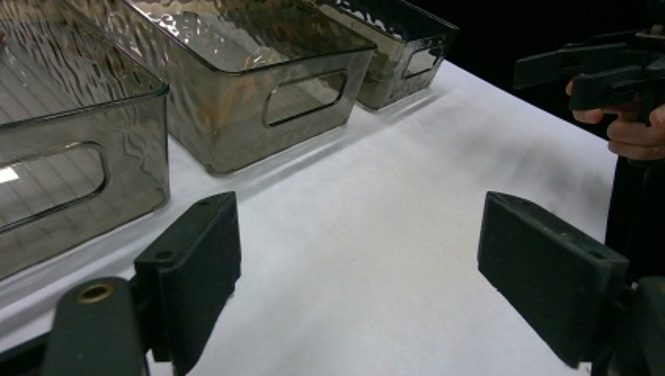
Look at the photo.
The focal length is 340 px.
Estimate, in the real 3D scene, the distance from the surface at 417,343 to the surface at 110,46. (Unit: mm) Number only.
226
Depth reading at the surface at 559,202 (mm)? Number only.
331
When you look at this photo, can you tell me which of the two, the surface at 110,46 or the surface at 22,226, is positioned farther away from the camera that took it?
surface at 110,46
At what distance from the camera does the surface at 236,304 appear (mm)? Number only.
170
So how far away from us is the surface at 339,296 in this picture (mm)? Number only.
190
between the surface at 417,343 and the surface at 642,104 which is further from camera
surface at 642,104
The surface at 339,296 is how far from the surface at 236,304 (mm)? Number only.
56
